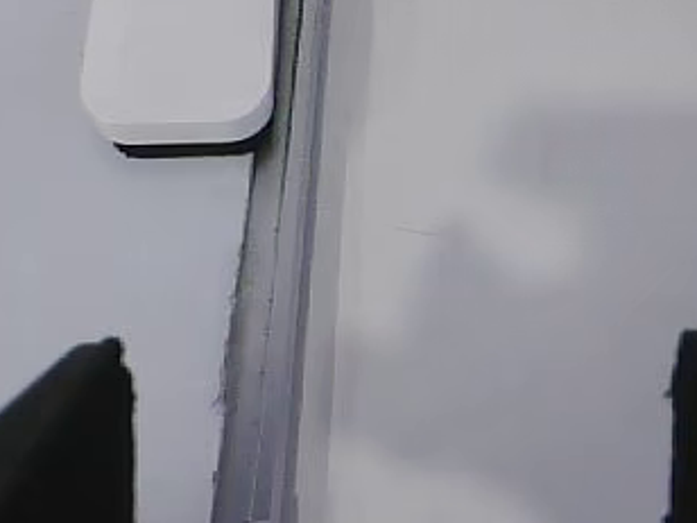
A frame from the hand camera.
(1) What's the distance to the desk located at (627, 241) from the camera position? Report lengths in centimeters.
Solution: 35.6 centimeters
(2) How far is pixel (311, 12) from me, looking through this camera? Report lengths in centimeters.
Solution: 40.2 centimeters
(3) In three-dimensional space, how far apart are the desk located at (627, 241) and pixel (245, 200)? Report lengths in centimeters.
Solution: 12.5 centimeters
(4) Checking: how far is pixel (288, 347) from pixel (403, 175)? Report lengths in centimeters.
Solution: 7.8 centimeters
